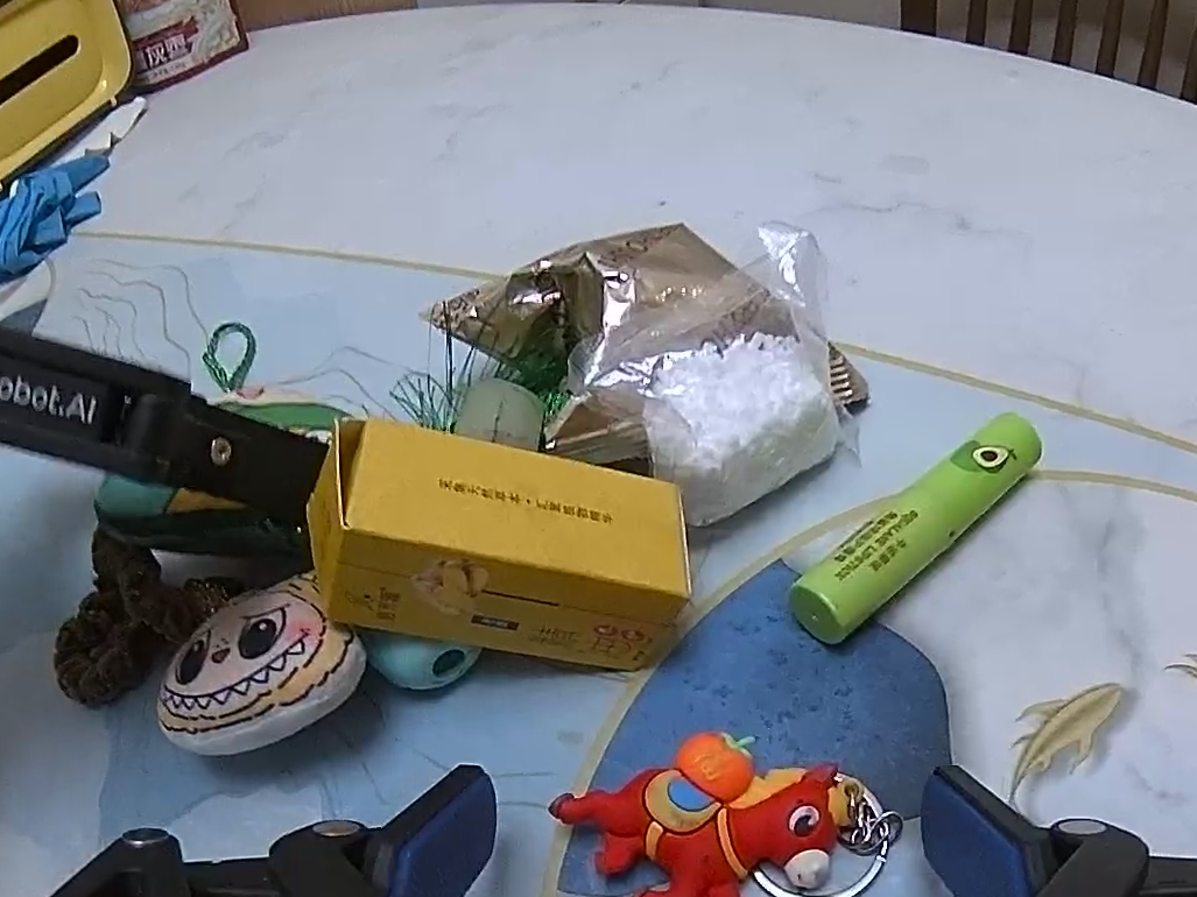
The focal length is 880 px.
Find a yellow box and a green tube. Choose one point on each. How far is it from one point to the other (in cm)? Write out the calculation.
Yellow box: at (497, 541), depth ≈ 16.1 cm
Green tube: at (916, 523), depth ≈ 19.7 cm
Difference across the image ≈ 8.8 cm
Depth difference = 19.7 - 16.1 = 3.6 cm
Distance = √(difference across the image² + depth difference²) = √(8.8² + 3.6²) = 9.5 cm
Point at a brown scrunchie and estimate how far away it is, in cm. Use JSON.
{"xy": [124, 634], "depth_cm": 19.4}
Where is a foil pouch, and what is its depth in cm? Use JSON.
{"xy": [590, 296], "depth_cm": 21.0}
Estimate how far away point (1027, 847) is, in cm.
9.9
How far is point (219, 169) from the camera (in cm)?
39.3
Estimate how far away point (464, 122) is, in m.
0.384
